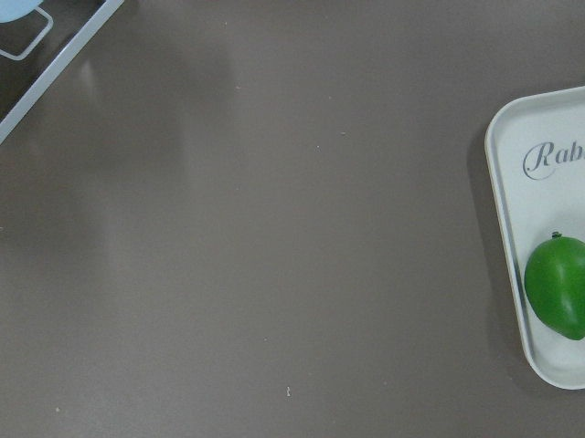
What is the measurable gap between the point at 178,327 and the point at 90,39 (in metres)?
0.243

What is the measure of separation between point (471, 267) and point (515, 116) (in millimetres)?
122

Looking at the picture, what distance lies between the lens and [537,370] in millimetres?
318

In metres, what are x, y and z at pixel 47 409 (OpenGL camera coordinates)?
(-0.199, -0.152, -0.343)

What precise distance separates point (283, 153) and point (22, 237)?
223mm

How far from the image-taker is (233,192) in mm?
339

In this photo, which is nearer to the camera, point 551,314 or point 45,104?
point 551,314

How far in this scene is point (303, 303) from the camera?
336 millimetres

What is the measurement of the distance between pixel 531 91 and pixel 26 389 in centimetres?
46.7

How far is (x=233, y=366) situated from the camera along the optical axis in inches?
13.28

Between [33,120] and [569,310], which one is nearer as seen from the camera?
[569,310]

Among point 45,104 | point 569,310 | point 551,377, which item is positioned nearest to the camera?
point 569,310

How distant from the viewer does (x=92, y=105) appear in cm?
34.4

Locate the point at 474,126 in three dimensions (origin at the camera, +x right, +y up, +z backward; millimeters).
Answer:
(142, 74, -332)

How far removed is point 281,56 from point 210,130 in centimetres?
8.2

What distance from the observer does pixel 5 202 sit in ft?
1.135

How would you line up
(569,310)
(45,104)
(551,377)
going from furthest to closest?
(45,104) → (551,377) → (569,310)

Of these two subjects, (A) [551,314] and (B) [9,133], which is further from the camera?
(B) [9,133]

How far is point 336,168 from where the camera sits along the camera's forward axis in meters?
0.336

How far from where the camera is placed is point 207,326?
338 millimetres

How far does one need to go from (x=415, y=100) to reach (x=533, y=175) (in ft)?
0.353

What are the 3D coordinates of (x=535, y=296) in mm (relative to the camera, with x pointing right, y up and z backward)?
(173, -53, -303)

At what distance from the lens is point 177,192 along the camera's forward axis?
34.0 centimetres
